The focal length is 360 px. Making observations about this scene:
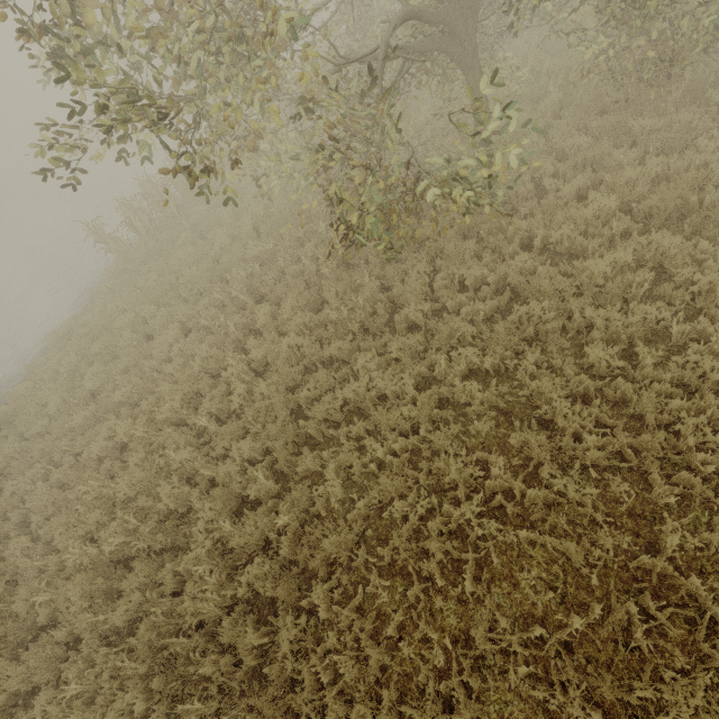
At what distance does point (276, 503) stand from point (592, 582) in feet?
14.3

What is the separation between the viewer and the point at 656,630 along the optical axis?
3602 mm

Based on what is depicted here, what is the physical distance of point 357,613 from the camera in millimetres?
4676

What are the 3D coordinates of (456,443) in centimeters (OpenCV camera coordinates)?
(136, 117, 503)

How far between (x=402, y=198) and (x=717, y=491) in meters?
5.25

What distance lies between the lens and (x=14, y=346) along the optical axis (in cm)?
1491

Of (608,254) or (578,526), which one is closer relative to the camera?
(578,526)

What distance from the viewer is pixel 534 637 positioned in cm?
392

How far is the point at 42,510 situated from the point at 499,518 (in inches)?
373

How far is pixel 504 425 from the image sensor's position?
5309 millimetres

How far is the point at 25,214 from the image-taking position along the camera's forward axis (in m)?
31.5

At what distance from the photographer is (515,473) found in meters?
4.89

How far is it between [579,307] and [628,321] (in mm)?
687

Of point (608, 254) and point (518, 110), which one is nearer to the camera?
point (518, 110)

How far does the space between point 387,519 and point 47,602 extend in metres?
6.22

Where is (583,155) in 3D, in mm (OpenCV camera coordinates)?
(4420, -4021, 7090)

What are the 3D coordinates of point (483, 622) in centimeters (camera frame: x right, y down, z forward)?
(132, 280, 382)

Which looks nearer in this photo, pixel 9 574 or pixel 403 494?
pixel 403 494

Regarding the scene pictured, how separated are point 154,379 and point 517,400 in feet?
26.8

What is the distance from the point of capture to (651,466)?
4.10 meters

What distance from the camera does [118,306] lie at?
41.1 ft

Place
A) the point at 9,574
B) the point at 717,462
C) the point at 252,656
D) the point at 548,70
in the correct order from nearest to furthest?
the point at 717,462 < the point at 252,656 < the point at 9,574 < the point at 548,70

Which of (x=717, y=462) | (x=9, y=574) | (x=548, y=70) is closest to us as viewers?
(x=717, y=462)
